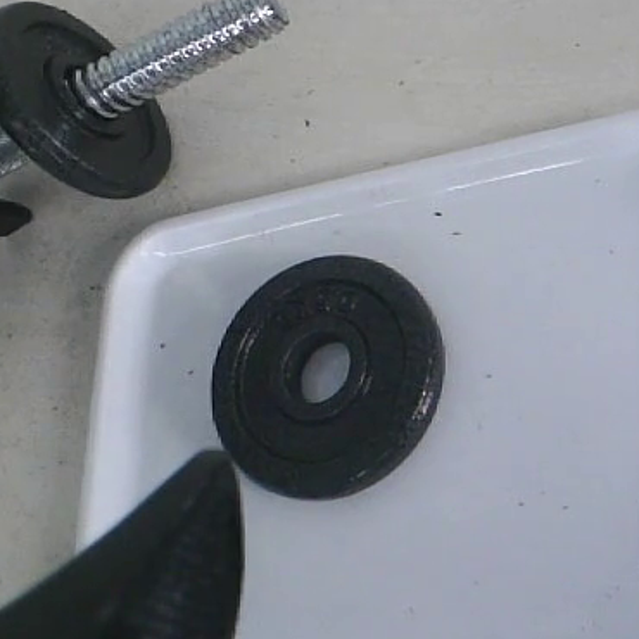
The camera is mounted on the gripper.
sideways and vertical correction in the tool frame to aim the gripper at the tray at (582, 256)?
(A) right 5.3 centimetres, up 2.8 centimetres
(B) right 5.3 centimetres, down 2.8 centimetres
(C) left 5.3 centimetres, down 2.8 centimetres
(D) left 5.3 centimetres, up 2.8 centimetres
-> (B) right 5.3 centimetres, down 2.8 centimetres
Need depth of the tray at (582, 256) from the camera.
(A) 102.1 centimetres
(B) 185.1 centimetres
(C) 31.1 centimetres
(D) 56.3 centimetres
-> (C) 31.1 centimetres
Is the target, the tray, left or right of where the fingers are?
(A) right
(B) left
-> (A) right
